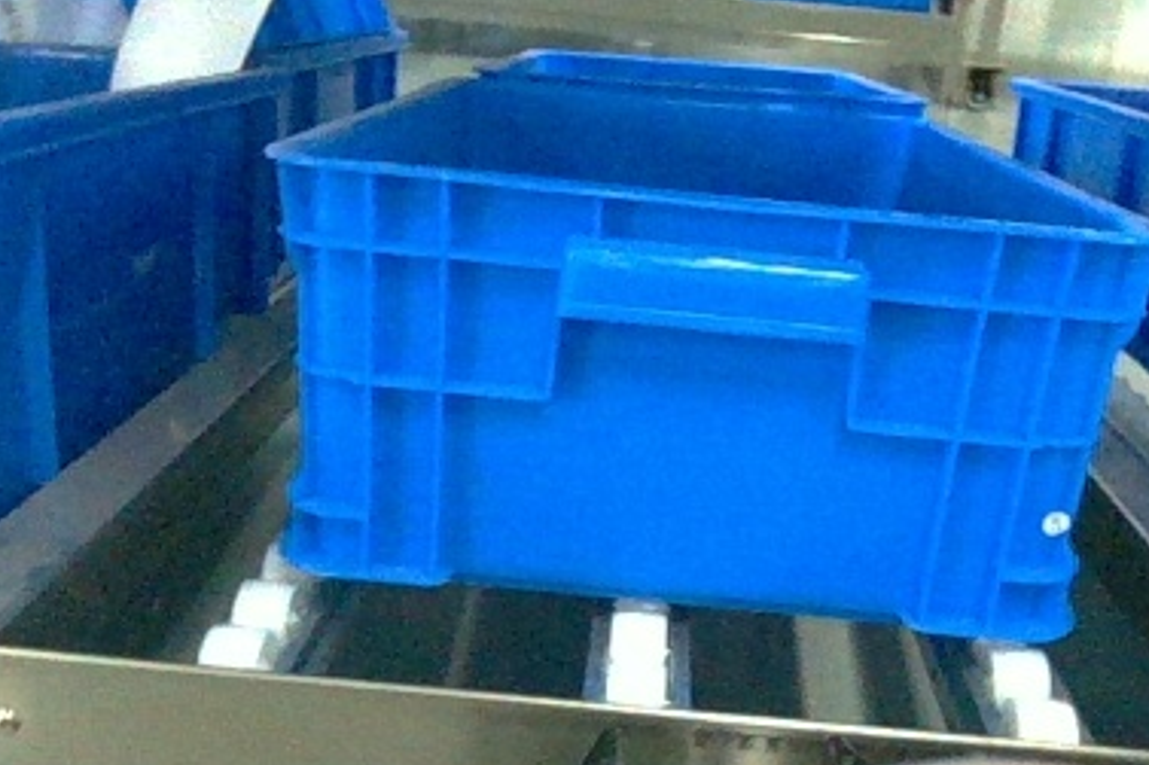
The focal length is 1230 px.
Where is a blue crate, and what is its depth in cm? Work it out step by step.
Pixel: (668, 327)
Endpoints: (301, 299), (1112, 374)
Size in pixels = √((1112 − 301)² + (374 − 299)²) = 814 px
Physical size ≈ 29.1 cm
Depth = focal length × physical size ÷ size in pixels = 1230 × 29.1 ÷ 814 = 44.0 cm
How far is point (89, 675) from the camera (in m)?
0.393
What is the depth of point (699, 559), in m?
0.478
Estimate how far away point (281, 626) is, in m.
0.475
